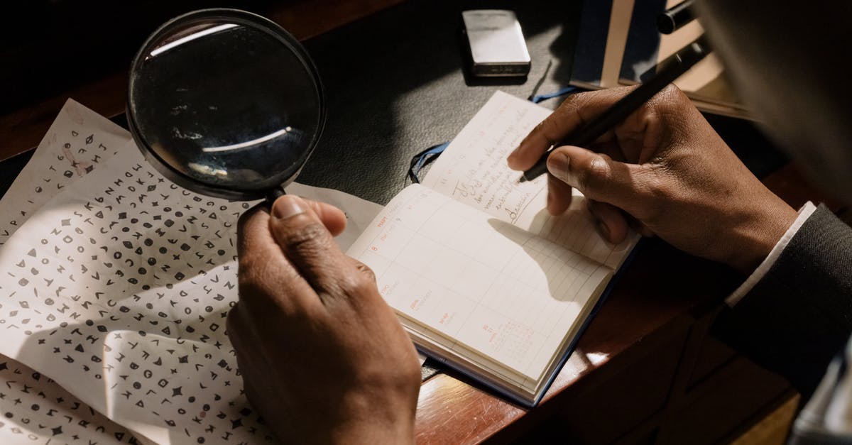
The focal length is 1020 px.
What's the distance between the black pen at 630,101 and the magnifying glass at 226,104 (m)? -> around 0.207 metres
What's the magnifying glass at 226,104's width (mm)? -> around 88 millimetres
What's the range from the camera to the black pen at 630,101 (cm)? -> around 53.3 centimetres
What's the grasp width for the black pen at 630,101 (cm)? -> around 0.9 centimetres
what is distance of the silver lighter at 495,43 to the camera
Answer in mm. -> around 662 millimetres
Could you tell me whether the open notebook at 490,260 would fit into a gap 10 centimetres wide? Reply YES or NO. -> NO
